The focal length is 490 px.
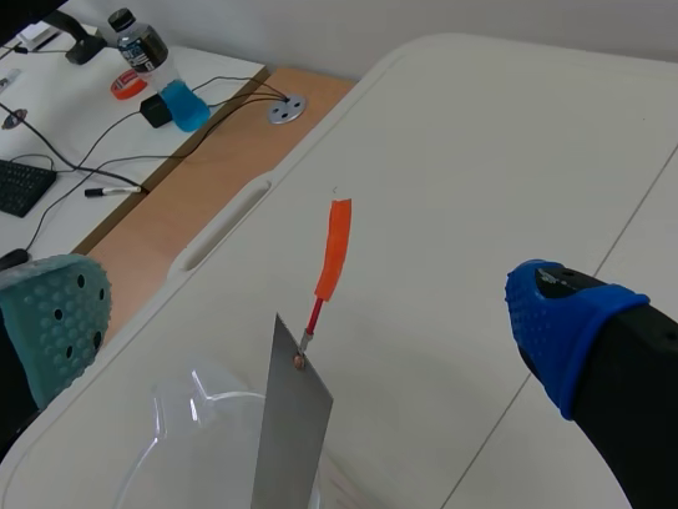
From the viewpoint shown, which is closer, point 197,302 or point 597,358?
point 597,358

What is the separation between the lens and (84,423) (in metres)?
0.348

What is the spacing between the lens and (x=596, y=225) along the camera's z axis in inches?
11.66

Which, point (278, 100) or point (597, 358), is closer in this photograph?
point (597, 358)

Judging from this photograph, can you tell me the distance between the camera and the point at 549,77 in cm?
38.5

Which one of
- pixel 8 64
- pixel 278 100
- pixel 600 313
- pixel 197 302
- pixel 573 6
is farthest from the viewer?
pixel 8 64

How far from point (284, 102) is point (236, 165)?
0.513 ft

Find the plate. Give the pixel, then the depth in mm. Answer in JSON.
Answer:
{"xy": [287, 459], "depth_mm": 192}

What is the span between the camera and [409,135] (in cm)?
40.4

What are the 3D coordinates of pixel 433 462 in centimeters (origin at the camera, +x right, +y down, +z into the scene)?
(5.0, 11.0, 25.3)

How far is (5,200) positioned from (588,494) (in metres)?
1.148

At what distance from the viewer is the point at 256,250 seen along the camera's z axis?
1.274 ft

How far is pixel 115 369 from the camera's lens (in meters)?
0.366

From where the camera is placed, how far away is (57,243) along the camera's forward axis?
0.872 m

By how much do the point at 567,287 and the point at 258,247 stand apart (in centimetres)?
31.7

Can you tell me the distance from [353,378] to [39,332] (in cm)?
22.6

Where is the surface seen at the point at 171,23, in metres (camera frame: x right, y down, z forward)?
(-0.384, -0.531, 1.133)

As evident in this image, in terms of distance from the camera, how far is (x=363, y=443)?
10.69 inches
